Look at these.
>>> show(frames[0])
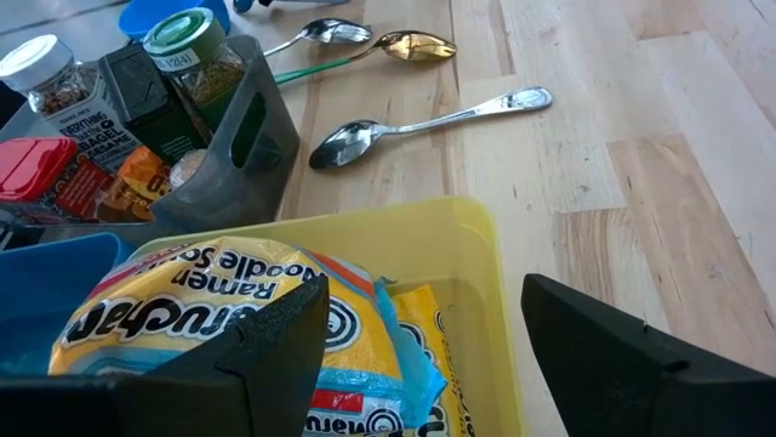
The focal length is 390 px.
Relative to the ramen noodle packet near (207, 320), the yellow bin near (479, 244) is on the right in the image.
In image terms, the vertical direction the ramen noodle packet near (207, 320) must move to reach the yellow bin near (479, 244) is up.
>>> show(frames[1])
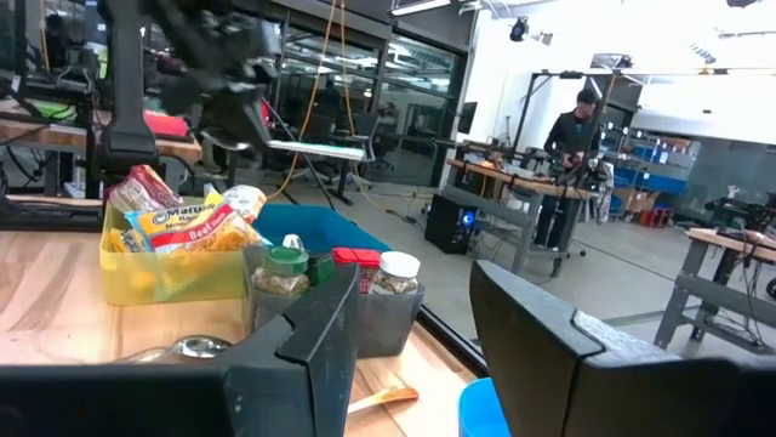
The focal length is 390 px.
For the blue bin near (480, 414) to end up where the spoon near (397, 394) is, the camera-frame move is 73 millimetres to the left, 2 millimetres up and 36 millimetres forward.
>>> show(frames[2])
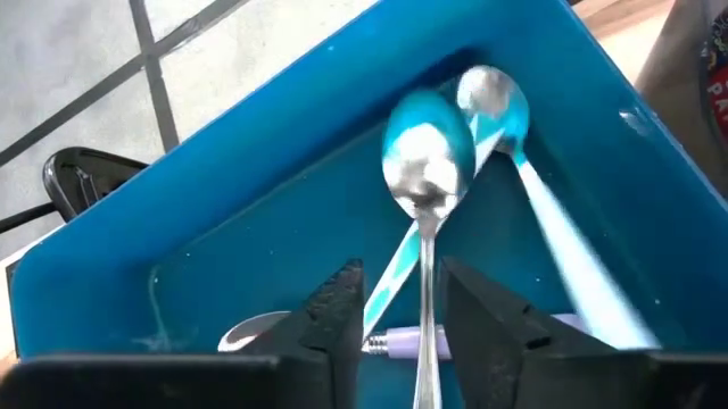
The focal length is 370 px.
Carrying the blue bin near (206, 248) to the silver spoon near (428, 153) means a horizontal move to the right in the frame.
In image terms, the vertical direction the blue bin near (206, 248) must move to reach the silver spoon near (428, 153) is up.
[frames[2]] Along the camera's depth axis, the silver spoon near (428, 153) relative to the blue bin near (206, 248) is closer.
